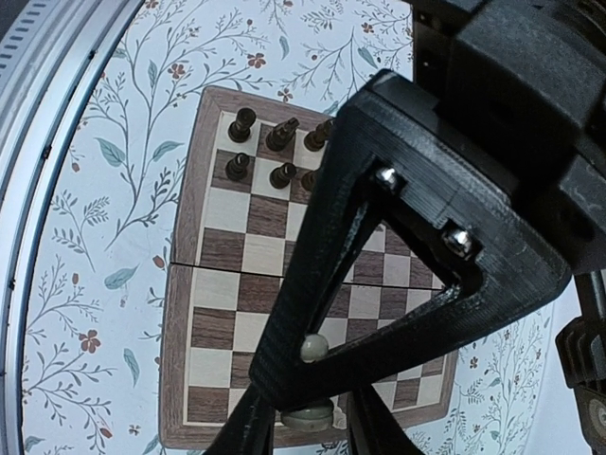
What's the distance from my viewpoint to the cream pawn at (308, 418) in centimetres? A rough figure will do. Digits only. 8
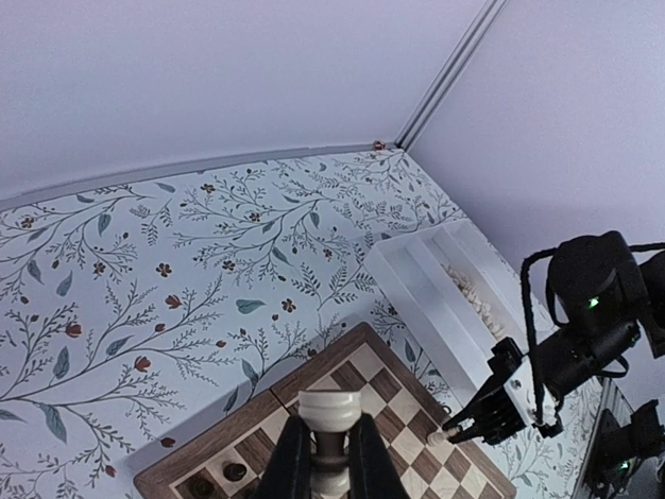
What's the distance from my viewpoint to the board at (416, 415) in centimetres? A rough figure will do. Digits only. 35
